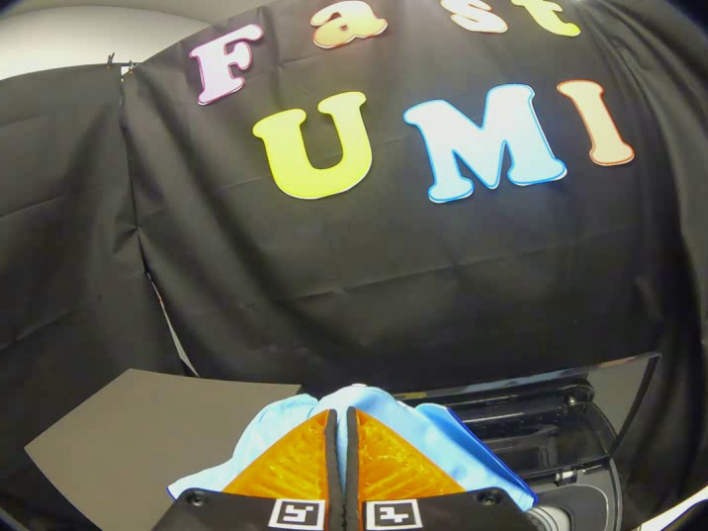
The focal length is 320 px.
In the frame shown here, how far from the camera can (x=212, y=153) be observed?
0.870 m

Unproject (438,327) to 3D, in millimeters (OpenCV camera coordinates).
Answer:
(232, 193, 850)

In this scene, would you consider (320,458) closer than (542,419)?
Yes

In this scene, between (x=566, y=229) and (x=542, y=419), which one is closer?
(x=542, y=419)

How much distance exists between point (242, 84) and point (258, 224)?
537 millimetres

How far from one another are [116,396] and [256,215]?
2.194 feet

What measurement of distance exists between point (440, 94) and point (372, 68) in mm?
214

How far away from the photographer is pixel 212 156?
872mm

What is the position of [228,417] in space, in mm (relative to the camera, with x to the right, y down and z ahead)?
(-140, 192, 304)

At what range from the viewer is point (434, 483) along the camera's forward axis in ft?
0.244

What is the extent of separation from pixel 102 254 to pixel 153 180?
0.316m

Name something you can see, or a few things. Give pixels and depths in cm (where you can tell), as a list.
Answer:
- washing machine (577, 508)
- flat dark grey table (142, 439): 26.4 cm

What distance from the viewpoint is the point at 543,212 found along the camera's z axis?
71.8 centimetres

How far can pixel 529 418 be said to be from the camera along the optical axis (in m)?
0.255

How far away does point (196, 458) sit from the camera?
0.237 metres

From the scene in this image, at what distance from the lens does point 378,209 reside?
2.726 feet

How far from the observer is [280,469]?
0.082 m

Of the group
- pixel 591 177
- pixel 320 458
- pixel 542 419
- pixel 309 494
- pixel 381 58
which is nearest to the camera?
pixel 309 494
